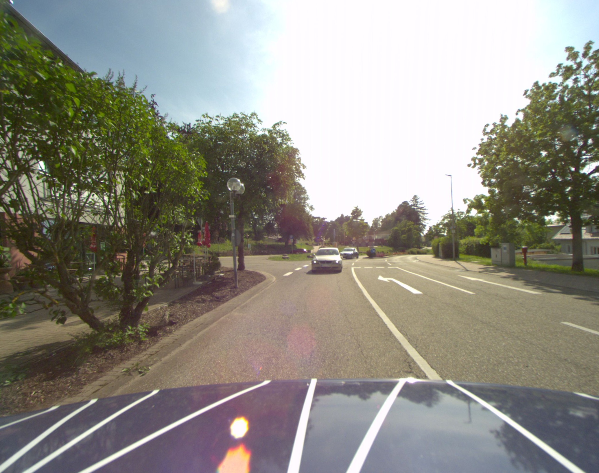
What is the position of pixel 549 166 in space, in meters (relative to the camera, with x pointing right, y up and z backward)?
(11.84, 3.30, -11.93)

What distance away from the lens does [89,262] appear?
139 inches

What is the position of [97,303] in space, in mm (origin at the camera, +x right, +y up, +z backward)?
(-2930, -977, -3969)

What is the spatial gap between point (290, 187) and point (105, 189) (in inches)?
346

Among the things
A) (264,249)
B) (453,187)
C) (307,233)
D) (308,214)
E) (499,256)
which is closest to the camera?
(499,256)

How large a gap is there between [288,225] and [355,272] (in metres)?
55.3

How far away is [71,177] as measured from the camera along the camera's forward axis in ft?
10.4

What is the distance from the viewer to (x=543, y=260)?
26.9 metres

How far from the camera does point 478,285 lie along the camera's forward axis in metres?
9.66

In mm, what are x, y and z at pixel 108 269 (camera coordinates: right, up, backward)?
(-2639, -460, -3800)

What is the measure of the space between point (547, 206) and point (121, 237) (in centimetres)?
1636

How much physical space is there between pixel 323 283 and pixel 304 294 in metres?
2.59

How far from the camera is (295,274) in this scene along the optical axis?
1529 cm

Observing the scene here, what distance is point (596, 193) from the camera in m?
10.6

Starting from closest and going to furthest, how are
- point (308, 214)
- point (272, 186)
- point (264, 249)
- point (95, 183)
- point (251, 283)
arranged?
point (95, 183) < point (251, 283) < point (272, 186) < point (264, 249) < point (308, 214)

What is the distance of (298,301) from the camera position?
7.84 meters

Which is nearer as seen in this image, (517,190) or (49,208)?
(49,208)

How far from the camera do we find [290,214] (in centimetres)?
6451

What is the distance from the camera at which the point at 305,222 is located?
68.0 m

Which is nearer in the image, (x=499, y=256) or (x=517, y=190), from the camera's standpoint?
(x=517, y=190)

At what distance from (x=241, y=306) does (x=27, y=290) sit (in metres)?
4.90

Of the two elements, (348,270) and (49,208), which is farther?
(348,270)

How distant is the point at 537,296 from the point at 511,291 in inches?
33.3
